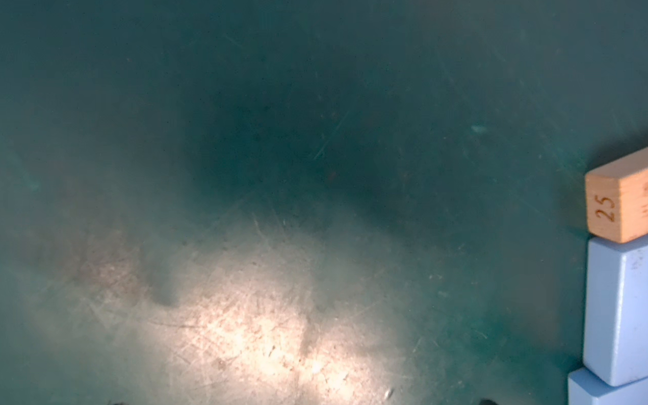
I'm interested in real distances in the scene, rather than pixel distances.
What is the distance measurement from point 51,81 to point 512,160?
0.152 metres

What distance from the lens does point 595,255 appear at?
5.66 inches

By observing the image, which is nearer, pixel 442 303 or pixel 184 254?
pixel 184 254

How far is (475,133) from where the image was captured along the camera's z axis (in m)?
0.123

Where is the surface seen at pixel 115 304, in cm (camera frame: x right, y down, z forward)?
(-7.3, 3.3, 11.5)

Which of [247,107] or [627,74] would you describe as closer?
[247,107]

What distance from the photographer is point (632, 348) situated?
0.148 metres

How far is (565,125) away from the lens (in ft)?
0.421

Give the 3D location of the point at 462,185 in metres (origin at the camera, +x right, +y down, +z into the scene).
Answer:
(0.049, -0.006, 0.127)

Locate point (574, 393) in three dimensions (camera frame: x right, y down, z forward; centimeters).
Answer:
(11.3, 8.1, 16.3)

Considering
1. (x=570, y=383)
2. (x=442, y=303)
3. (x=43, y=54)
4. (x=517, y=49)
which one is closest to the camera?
(x=43, y=54)

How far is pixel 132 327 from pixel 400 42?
12.9 cm

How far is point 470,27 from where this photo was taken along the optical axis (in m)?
0.112

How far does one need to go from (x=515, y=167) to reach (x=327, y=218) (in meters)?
0.071

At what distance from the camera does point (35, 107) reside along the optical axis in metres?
0.095

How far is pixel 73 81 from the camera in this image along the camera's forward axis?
0.311ft

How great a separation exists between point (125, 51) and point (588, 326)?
203mm

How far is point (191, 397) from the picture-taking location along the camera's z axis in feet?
0.429

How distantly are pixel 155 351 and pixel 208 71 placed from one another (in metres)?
0.095

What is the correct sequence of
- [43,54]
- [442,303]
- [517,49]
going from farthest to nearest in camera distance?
[442,303]
[517,49]
[43,54]

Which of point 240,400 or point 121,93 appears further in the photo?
point 240,400

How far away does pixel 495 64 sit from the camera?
0.117 m

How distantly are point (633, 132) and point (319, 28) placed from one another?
12.3cm
